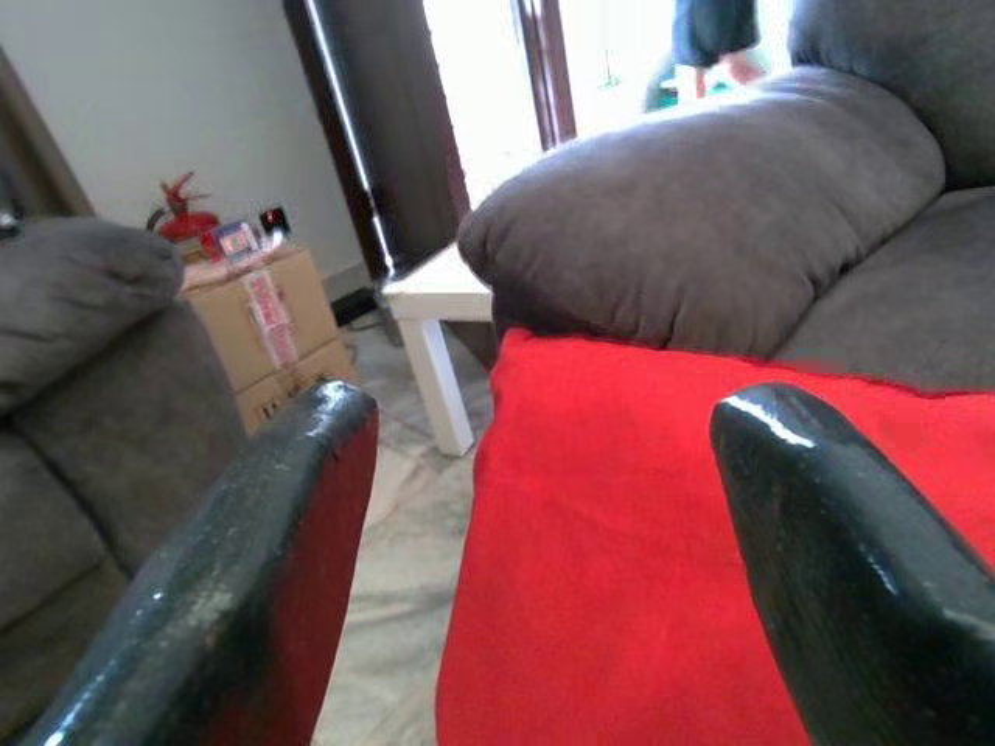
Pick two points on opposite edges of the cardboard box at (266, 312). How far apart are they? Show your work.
Real size ≈ 16.8 cm
Endpoints: (246, 273), (292, 363)
Apparent size = √((292 − 246)² + (363 − 273)²) = 101 px
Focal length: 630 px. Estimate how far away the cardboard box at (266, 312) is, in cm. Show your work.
Distance = focal length × real size / apparent size = 630 × 16.8 / 101 = 104.8 cm
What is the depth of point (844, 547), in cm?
6.4
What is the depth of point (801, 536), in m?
0.072
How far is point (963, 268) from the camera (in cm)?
49.8
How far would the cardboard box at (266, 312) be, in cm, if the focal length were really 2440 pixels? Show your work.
Distance = focal length × real size / apparent size = 2440 × 16.8 / 101 = 405.9 cm
